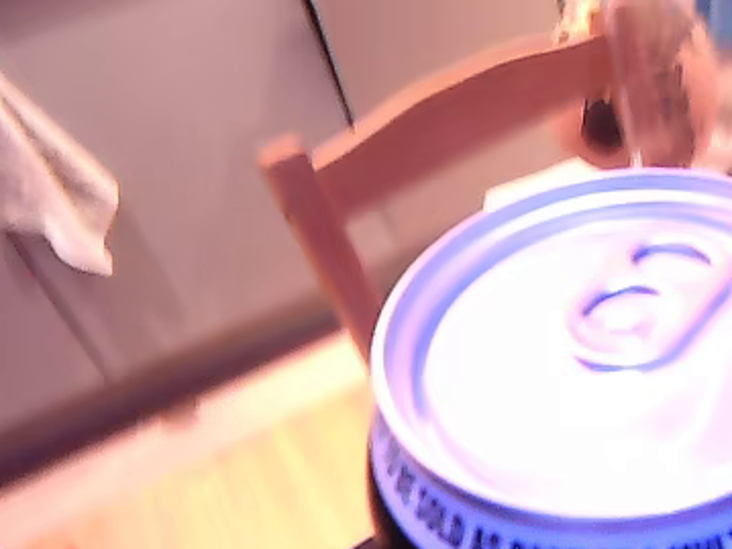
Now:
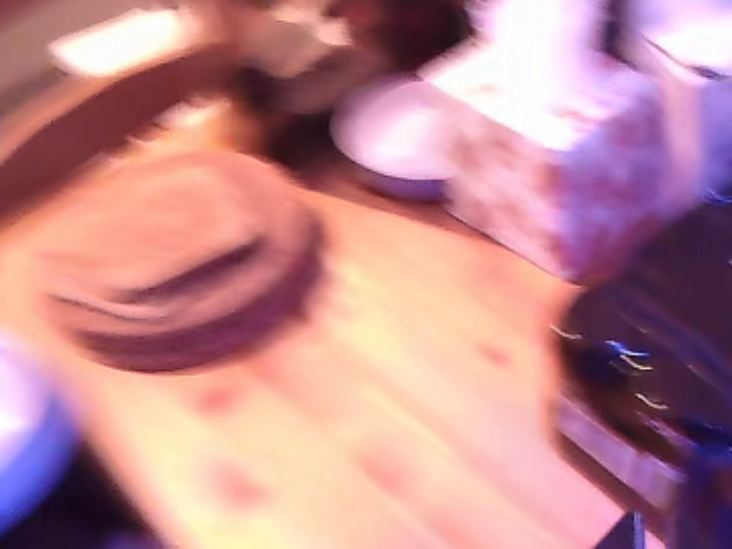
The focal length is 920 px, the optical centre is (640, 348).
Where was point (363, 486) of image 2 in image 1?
out of view
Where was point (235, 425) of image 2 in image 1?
out of view
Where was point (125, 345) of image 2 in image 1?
hidden
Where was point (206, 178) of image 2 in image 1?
hidden
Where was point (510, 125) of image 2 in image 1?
out of view
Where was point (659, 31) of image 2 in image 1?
out of view
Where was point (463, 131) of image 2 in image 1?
out of view
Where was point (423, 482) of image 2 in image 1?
out of view
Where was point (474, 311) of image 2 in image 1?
out of view
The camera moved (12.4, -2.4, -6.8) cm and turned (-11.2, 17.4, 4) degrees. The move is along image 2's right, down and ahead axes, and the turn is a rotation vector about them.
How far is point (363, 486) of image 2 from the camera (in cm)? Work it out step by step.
Same point in image 1: out of view, so can't triangulate
Depth by eye ≈ 56.1 cm
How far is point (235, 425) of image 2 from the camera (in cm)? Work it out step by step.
Same point in image 1: out of view, so can't triangulate
Depth by eye ≈ 58.9 cm
